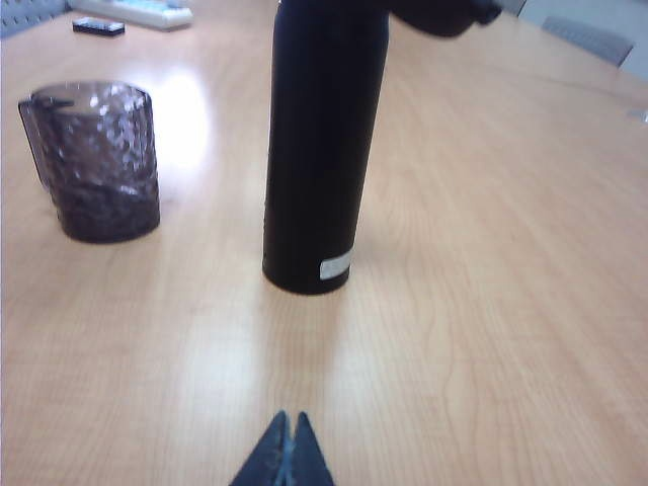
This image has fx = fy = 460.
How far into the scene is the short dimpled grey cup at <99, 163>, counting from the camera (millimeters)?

About 306 mm.

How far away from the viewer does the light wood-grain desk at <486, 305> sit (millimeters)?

About 329 mm.

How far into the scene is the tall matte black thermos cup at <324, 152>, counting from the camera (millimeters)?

About 260 mm.

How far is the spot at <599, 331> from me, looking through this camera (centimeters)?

About 32 cm.

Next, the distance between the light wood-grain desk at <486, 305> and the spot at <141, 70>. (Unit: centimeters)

About 65 cm.

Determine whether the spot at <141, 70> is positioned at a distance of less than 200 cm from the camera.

Yes.

